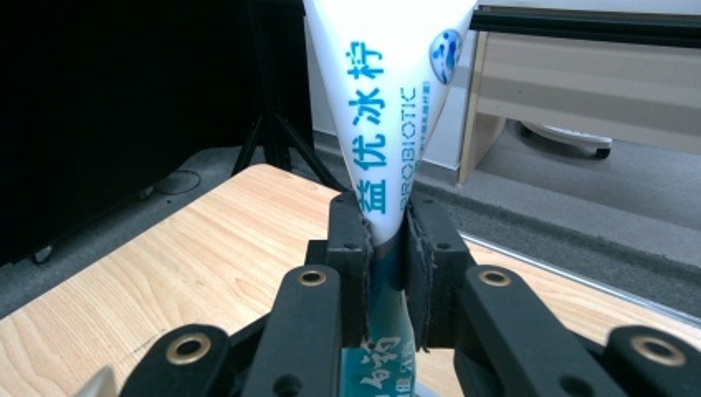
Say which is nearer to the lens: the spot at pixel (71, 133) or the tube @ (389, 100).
the tube @ (389, 100)
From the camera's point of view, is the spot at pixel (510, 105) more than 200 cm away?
no
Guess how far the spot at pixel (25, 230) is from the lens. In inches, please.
~47.1 in
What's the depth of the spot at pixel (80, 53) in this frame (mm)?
~1133 mm
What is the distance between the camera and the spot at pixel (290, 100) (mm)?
~1570 mm
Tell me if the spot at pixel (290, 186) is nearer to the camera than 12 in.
no
